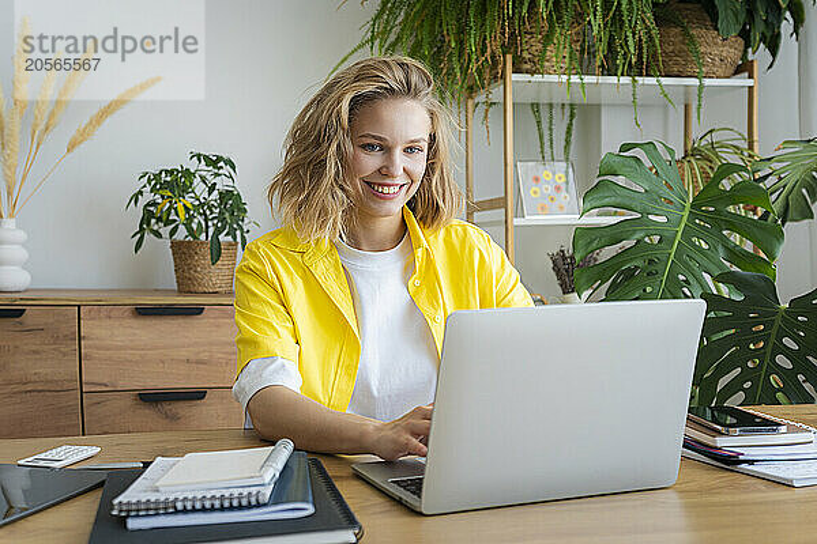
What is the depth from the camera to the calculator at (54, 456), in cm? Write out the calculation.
Opposite edges: (23, 466), (100, 447)
Actual size across the line of sight ≈ 11.4 cm
Size in pixels = √((100 - 23)² + (466 - 447)²) = 79 px
Focal length ≈ 870 px
Distance from the camera = focal length · actual size / size in pixels = 870 · 11.4 / 79 = 125.5 cm
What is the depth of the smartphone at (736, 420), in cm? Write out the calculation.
Opposite edges: (687, 415), (786, 427)
Actual size across the line of sight ≈ 15.0 cm
Size in pixels = √((786 - 687)² + (427 - 415)²) = 100 px
Distance from the camera = focal length · actual size / size in pixels = 870 · 15.0 / 100 = 130.5 cm
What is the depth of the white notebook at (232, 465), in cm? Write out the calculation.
Opposite edges: (156, 481), (287, 460)
Actual size across the line of sight ≈ 14.8 cm
Size in pixels = √((287 - 156)² + (481 - 460)²) = 133 px
Distance from the camera = focal length · actual size / size in pixels = 870 · 14.8 / 133 = 96.8 cm
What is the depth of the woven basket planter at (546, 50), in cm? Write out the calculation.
Opposite edges: (517, 51), (579, 50)
Actual size across the line of sight ≈ 19.6 cm
Size in pixels = √((579 - 517)² + (51 - 50)²) = 62 px
Distance from the camera = focal length · actual size / size in pixels = 870 · 19.6 / 62 = 275.0 cm
